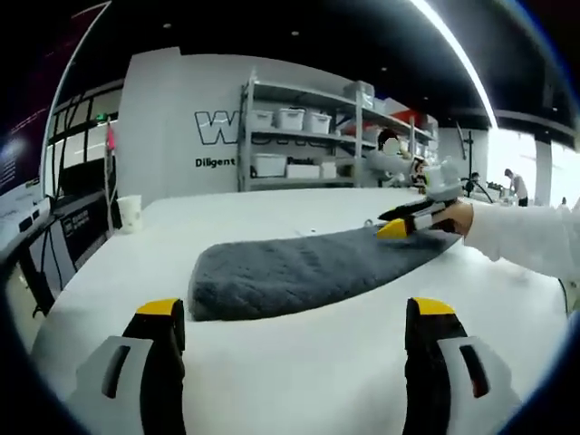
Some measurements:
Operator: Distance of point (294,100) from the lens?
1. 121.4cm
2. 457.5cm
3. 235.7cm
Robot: 3
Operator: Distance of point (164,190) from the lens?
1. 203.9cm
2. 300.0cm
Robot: 1
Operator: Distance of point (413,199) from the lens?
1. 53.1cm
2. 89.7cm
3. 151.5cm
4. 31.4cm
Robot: 2
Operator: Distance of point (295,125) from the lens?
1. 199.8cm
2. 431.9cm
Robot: 1
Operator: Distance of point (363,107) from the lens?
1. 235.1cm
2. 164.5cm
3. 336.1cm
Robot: 1
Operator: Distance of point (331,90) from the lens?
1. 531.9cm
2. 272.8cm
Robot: 2
